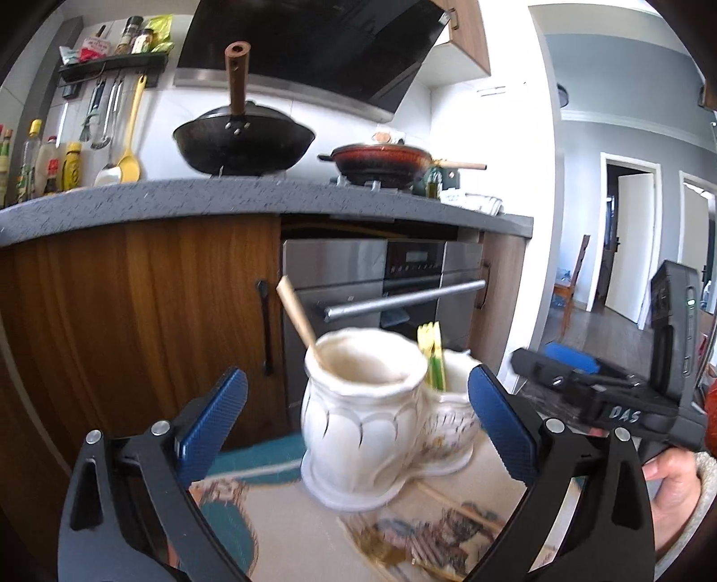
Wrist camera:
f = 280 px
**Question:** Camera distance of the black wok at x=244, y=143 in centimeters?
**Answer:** 46.4

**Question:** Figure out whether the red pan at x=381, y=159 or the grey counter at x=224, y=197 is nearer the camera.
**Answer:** grey counter

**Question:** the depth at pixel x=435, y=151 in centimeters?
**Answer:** 126.0

